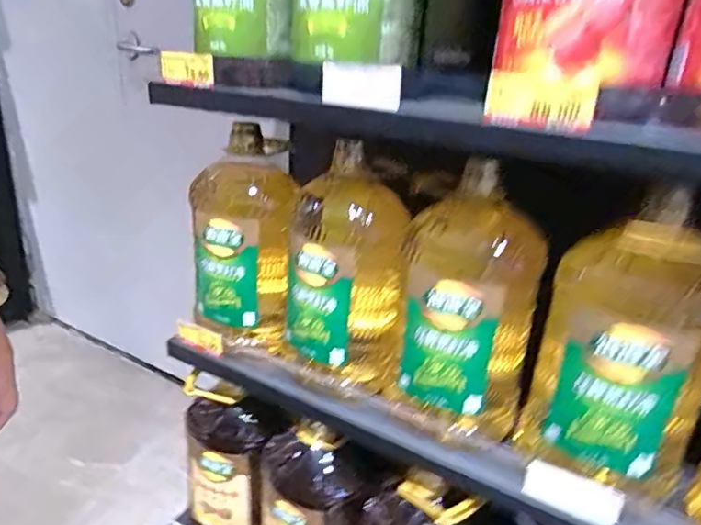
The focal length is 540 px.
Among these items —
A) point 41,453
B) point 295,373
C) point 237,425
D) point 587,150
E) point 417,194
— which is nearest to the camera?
point 587,150

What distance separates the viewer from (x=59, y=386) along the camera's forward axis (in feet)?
5.098

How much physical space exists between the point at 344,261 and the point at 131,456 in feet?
3.208

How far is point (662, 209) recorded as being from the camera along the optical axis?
20.46 inches

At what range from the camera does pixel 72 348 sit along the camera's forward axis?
1.748 metres

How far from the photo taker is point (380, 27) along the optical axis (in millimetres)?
581

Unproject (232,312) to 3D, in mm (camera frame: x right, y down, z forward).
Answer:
(-177, 75, 803)

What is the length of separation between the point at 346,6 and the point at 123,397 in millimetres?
1337

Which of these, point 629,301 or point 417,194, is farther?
point 417,194

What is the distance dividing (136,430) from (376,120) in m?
1.172

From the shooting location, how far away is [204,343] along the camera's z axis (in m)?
0.832

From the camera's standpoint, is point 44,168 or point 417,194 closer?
point 417,194

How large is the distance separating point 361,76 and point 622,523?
1.796 ft

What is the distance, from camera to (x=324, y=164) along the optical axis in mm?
747

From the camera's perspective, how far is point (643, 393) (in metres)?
0.540

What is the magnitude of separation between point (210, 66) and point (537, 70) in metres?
0.395

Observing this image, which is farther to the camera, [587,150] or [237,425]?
[237,425]

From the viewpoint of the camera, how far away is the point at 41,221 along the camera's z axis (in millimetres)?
1848

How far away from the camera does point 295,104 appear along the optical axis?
64.1 centimetres

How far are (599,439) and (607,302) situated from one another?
147mm

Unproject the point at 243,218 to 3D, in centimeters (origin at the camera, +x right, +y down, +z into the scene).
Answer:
(-15.1, -6.1, 75.0)

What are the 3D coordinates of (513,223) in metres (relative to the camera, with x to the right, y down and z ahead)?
(0.188, -0.045, 0.634)

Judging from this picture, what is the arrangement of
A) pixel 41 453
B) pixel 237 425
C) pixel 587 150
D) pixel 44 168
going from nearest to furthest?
pixel 587 150 < pixel 237 425 < pixel 41 453 < pixel 44 168
